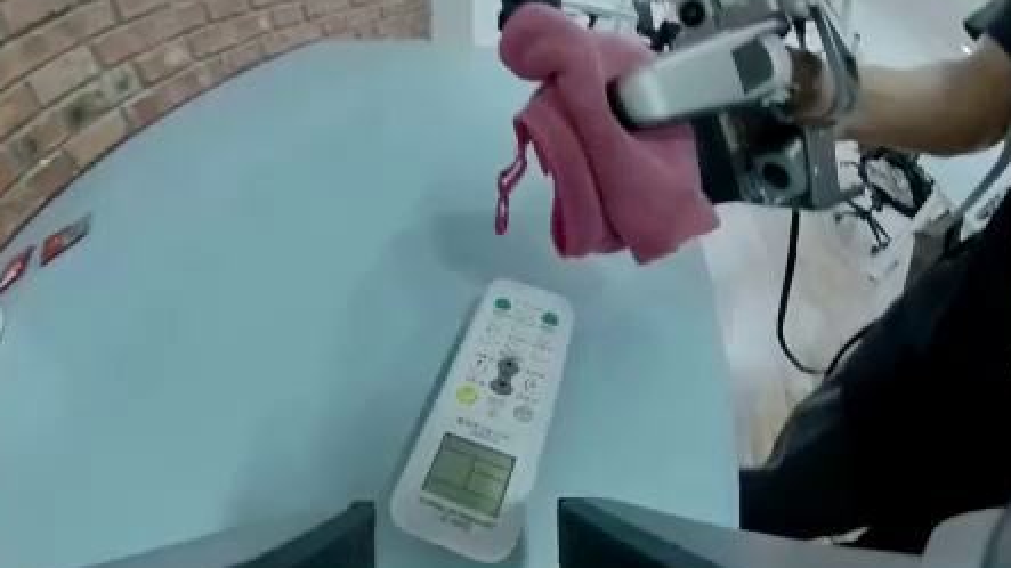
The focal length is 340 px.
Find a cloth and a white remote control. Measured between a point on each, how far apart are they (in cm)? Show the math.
Cloth: pixel (605, 151), depth ≈ 11.8 cm
White remote control: pixel (489, 425), depth ≈ 13.8 cm
Offset across the image ≈ 11.7 cm
Depth offset = 13.8 - 11.8 = 2.0 cm
Distance = √(offset across the image² + depth offset²) = √(11.7² + 2.0²) = 11.9 cm
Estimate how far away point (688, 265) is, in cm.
22.9
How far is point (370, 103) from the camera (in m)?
0.39
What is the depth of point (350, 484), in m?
0.14
